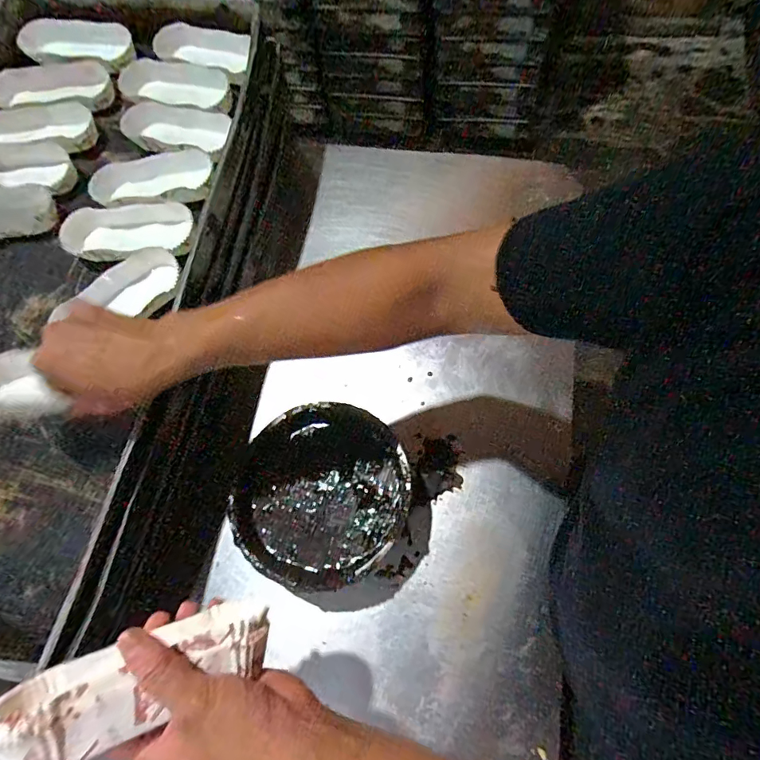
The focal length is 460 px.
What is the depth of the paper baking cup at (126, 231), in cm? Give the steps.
Edges: (58, 238), (193, 228)
True size ≈ 16.1 cm
Size in the image = √((193 - 58)² + (238 - 228)²) = 135 px
Distance from the camera = focal length · true size / size in the image = 460 · 16.1 / 135 = 54.9 cm
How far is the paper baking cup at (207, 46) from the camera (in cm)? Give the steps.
Edges: (152, 39), (250, 58)
True size ≈ 14.0 cm
Size in the image = √((250 - 152)² + (58 - 39)²) = 100 px
Distance from the camera = focal length · true size / size in the image = 460 · 14.0 / 100 = 64.4 cm
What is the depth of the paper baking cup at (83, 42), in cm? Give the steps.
Edges: (16, 36), (136, 51)
True size ≈ 16.9 cm
Size in the image = √((136 - 16)² + (51 - 36)²) = 121 px
Distance from the camera = focal length · true size / size in the image = 460 · 16.9 / 121 = 64.2 cm
